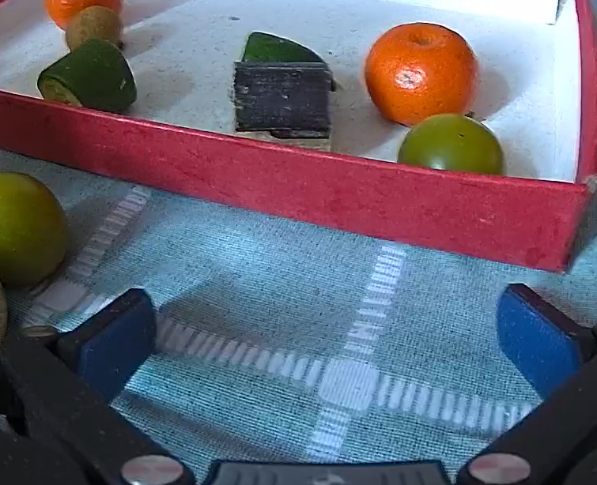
Find the real distance, not the image one, between pixel (205, 426) and pixel (190, 380). Give it in cm.
Answer: 1.4 centimetres.
From this vantage point, how far off is pixel (297, 167)?
(A) 16.8 centimetres
(B) 27.5 centimetres
Answer: (A) 16.8 centimetres
Does pixel (360, 242) or pixel (303, 424) sit farther from the camera?
(A) pixel (303, 424)
(B) pixel (360, 242)
Answer: (B) pixel (360, 242)
